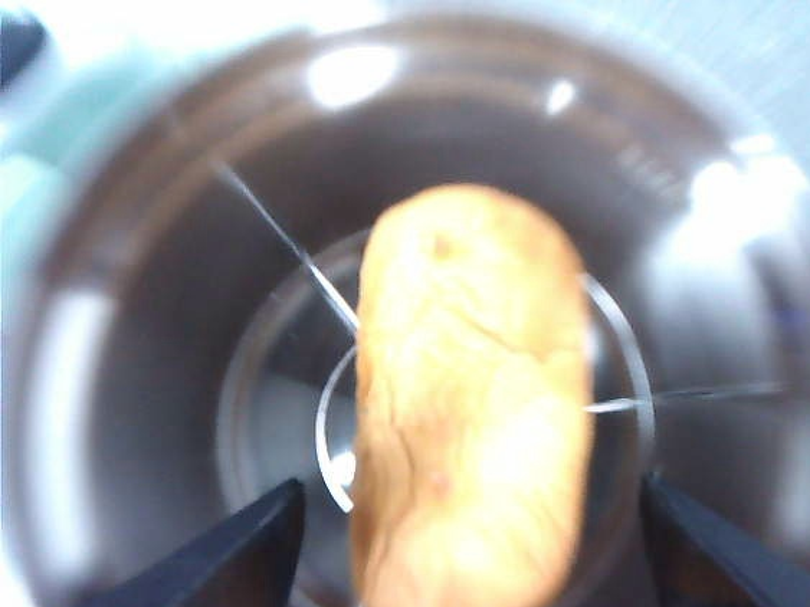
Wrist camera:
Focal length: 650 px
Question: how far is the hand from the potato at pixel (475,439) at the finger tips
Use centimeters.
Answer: 1.2

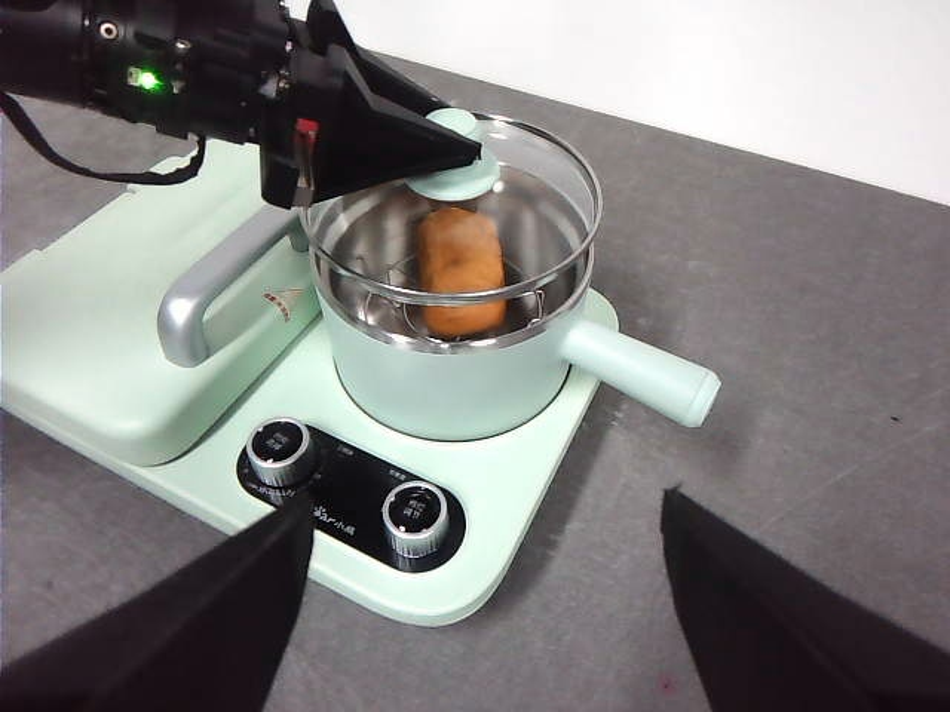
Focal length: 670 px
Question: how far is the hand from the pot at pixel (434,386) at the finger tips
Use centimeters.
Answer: 22.7

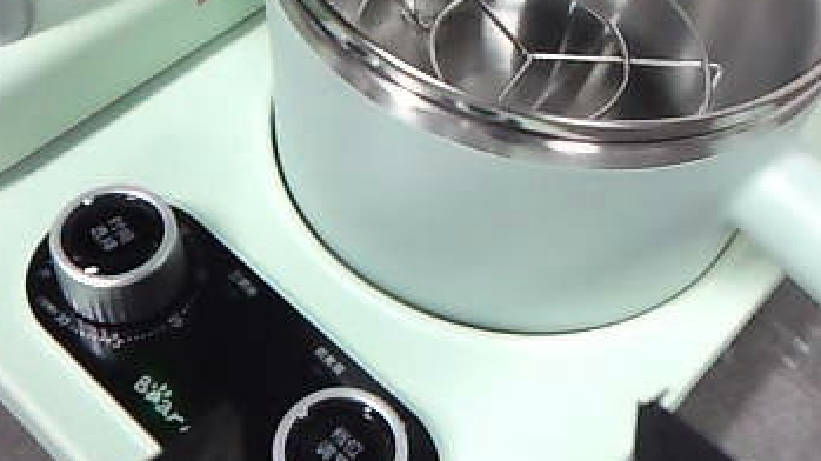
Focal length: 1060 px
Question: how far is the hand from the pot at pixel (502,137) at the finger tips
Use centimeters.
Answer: 11.6

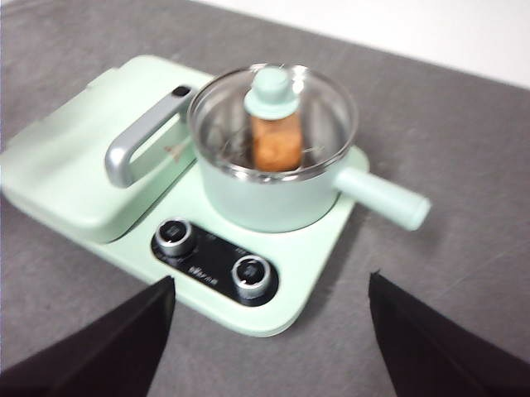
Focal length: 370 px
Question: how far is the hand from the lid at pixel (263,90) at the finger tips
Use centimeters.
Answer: 23.0

